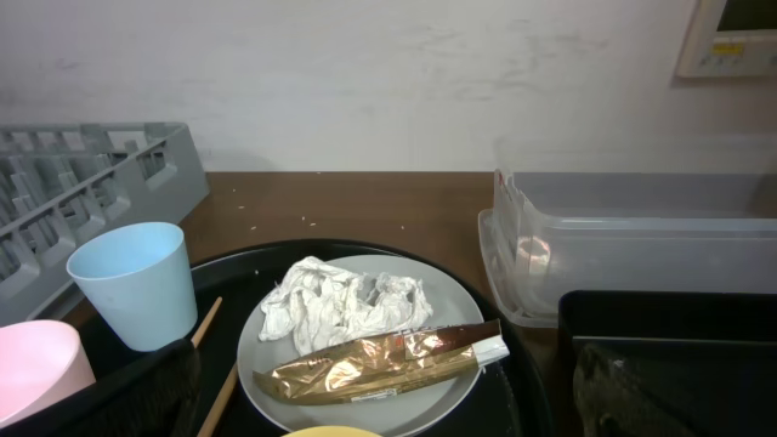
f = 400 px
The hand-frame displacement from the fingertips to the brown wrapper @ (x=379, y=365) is 0.4 centimeters to the left, 12.7 centimeters down and 12.5 centimeters forward.
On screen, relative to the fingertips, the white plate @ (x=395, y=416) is lower.
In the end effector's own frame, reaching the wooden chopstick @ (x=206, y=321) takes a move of 15.4 centimeters to the left, 15.0 centimeters down and 19.6 centimeters forward.
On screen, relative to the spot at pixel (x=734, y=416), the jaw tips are higher.
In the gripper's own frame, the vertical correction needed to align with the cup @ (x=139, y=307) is 10.6 centimeters down.
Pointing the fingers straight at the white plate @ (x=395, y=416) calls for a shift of 0.6 centimeters to the right and 15.6 centimeters down.
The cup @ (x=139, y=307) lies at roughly 28.2 centimeters from the camera.
